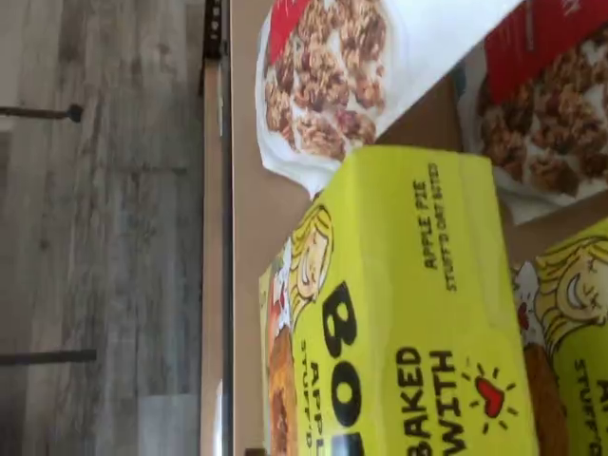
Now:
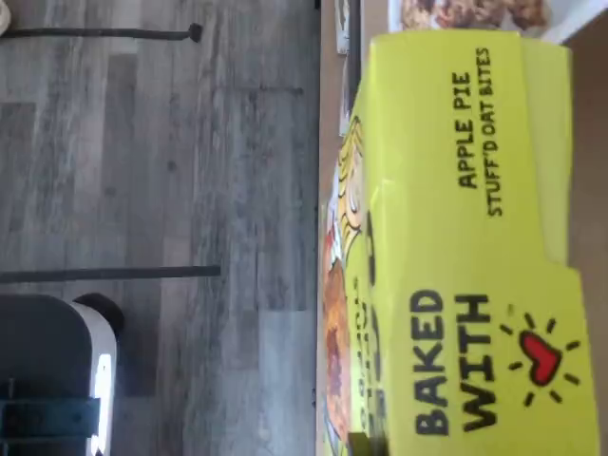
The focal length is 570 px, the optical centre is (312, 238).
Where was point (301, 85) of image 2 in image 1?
[185, 166]
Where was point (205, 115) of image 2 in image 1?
[84, 193]
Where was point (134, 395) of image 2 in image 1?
out of view
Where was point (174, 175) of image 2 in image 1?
[47, 254]
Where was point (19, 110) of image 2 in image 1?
out of view
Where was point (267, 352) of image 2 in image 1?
[146, 441]
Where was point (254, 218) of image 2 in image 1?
[134, 298]
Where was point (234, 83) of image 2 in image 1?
[115, 162]
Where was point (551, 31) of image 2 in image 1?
[387, 110]
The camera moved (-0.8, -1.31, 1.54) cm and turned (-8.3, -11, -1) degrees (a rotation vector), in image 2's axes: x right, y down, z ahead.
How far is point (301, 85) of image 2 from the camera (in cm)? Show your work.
Match in image 1: (185, 166)
Lens distortion: small
Without the rotation = (185, 166) rotated by (8.3, 11, 1) degrees = (297, 81)
Parallax in x = 297 - 301 = -4 px, too small to triangulate
Depth by eye ≈ 110.4 cm
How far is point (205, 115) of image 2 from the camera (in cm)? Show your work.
Match in image 1: (84, 193)
Lens distortion: small
Without the rotation = (84, 193) rotated by (8.3, 11, 1) degrees = (201, 110)
Parallax in y = 110 - 115 = -5 px, too small to triangulate
Depth by eye ≈ 108.5 cm
